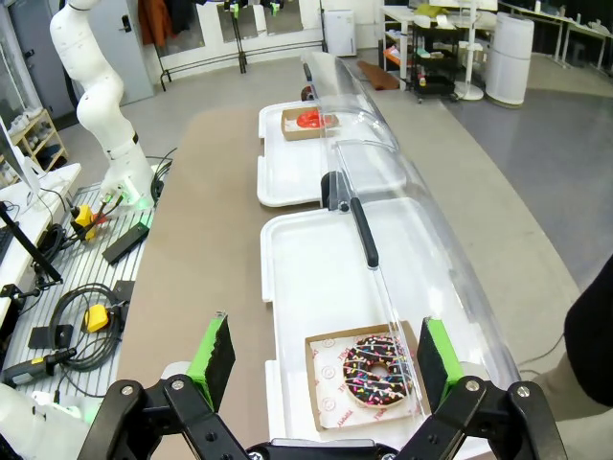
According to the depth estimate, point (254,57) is four hundred two centimetres from the camera.
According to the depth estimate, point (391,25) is three hundred ten centimetres from the camera.
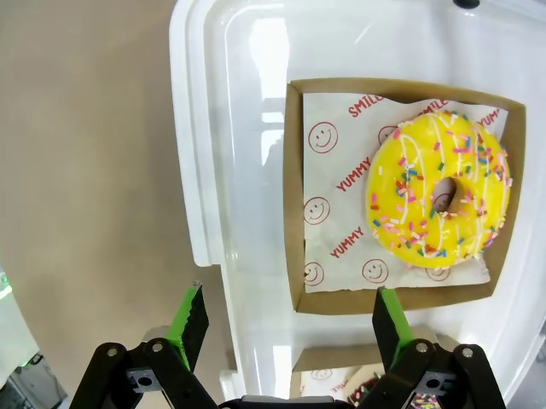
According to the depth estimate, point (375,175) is sixteen centimetres from the camera.
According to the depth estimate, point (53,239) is twenty-two centimetres from the camera.
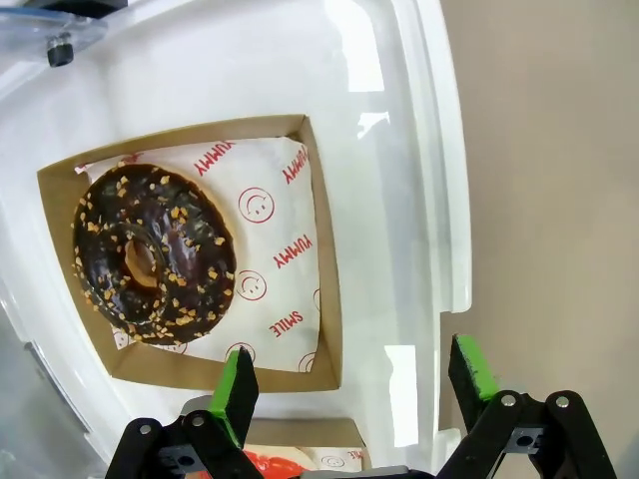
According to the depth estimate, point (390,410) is twenty-one centimetres from the camera.
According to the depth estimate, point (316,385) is seventeen centimetres from the camera.
